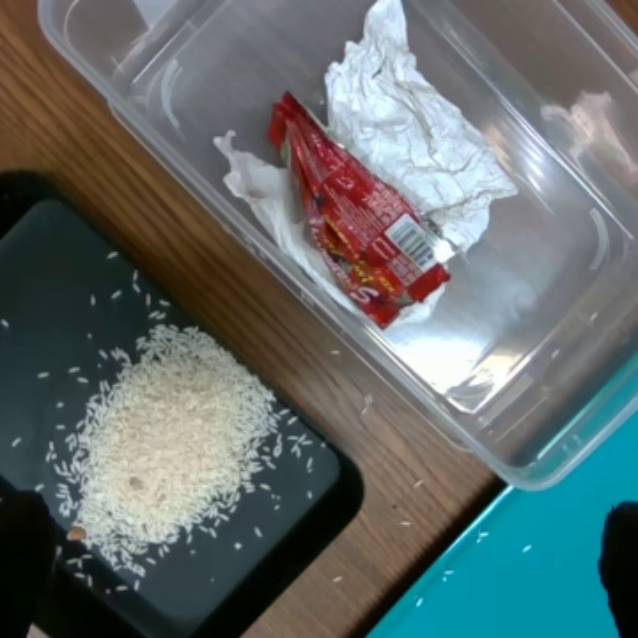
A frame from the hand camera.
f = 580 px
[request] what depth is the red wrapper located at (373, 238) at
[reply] 31.5 centimeters
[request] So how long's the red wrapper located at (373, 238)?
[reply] 13.0 centimeters
